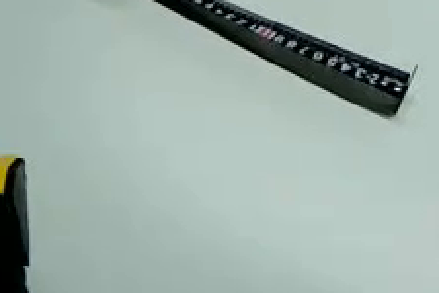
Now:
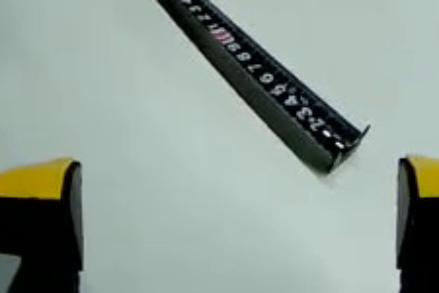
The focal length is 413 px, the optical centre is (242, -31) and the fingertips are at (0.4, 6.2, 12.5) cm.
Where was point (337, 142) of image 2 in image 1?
[395, 86]
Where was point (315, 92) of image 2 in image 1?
[361, 55]
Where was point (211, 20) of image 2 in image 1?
[248, 22]
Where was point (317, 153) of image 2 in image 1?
[381, 100]
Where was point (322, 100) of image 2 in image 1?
[370, 59]
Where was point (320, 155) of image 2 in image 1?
[385, 100]
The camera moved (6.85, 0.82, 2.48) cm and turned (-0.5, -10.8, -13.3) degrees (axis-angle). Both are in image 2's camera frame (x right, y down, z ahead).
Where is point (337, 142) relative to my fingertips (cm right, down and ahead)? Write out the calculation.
Match in image 1: (395, 86)
Lens distortion: significant, but it mostly cancels in the depth
With the camera's turn undone = (395, 86) rotated by (0.5, 10.8, 13.3) degrees = (455, 136)
Shift in x = 455 - 337 = 118 px
Pixels from centre = 455 - 242 = 213 px
Depth = (focal length * move right - pixels from centre * move ahead) / shift = (413 * 6.85 - 213 * 2.48) / 118 = (2829.05 - 528.24) / 118 = 2300.81 / 118 = 19.5 cm
Right of the camera ~ 4.8 cm
Down from the camera ~ 8.9 cm
Offset = (right, down, depth) - fingertips = (4.8, 8.9, 19.5) - (0.4, 6.2, 12.5) = (4.4, 2.7, 7.0) cm
Between the fingers? no
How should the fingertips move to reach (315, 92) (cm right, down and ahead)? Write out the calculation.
Match in image 1: (361, 55)
Lens distortion: small
With the camera's turn undone = (361, 55) rotated by (0.5, 10.8, 13.3) degrees = (425, 93)
Shift in x = 425 - 315 = 110 px
Pixels from centre = 425 - 242 = 183 px
Depth = (focal length * move right - pixels from centre * move ahead) / shift = (413 * 6.85 - 183 * 2.48) / 110 = (2829.05 - 453.84) / 110 = 2375.21 / 110 = 21.6 cm
Right of the camera ~ 3.9 cm
Down from the camera ~ 6.7 cm
Offset = (right, down, depth) - fingertips = (3.9, 6.7, 21.6) - (0.4, 6.2, 12.5) = (3.5, 0.5, 9.1) cm
Between the fingers? no
